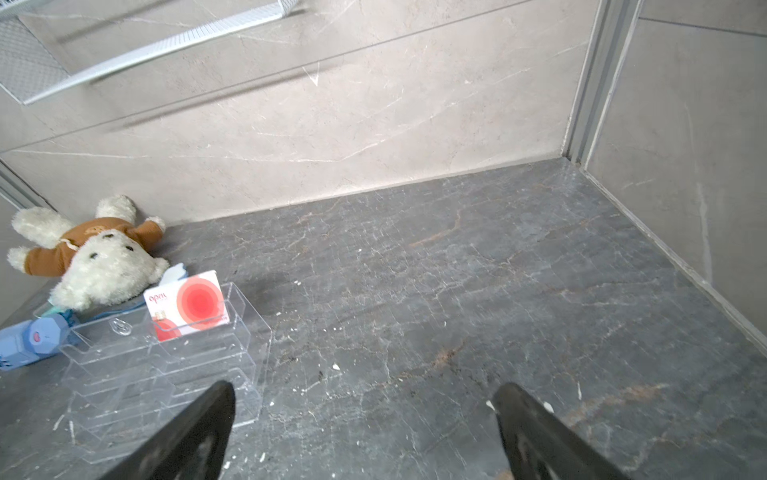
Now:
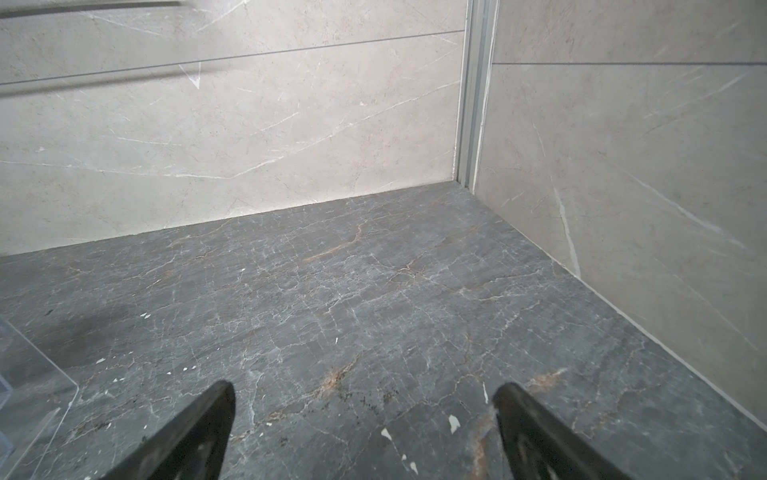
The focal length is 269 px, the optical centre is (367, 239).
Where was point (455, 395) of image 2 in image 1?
[550, 387]
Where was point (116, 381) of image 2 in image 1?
[293, 330]
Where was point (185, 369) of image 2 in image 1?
[334, 328]
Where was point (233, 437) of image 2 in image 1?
[377, 383]
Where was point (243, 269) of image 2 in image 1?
[360, 249]
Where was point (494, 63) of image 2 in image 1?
[642, 17]
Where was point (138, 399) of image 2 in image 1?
[310, 345]
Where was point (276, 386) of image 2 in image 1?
[401, 353]
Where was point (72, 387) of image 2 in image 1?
[268, 329]
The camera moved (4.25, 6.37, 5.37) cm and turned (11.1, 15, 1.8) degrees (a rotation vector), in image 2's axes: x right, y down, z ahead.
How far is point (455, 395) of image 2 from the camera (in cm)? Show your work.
In image 1: (550, 387)
Lens distortion: small, but non-square pixels can throw off triangulation
Depth ~ 20.4 cm
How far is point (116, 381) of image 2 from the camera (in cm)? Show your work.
In image 1: (293, 330)
Lens distortion: small, but non-square pixels can throw off triangulation
Depth ~ 23.9 cm
